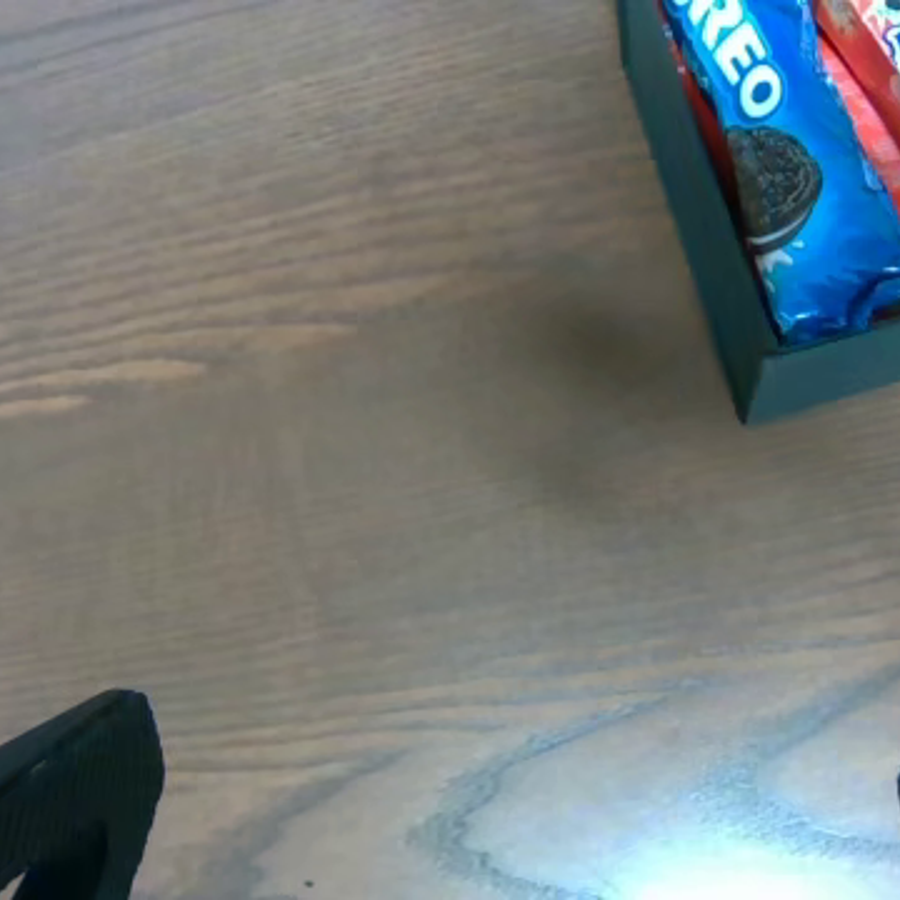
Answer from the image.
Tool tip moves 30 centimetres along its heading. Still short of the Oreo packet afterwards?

no

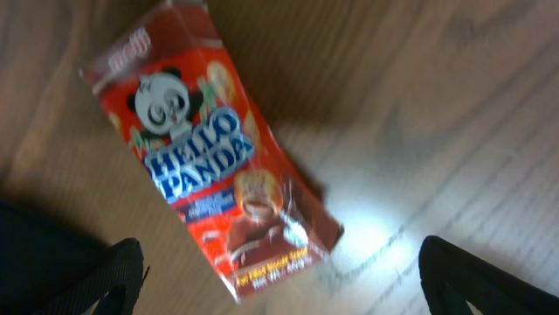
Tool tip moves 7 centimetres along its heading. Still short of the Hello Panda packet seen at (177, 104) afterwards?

no

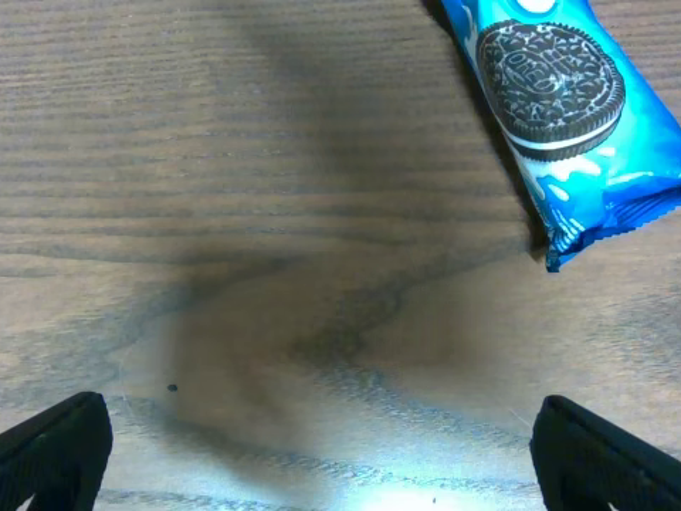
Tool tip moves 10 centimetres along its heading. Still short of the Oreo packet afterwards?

no

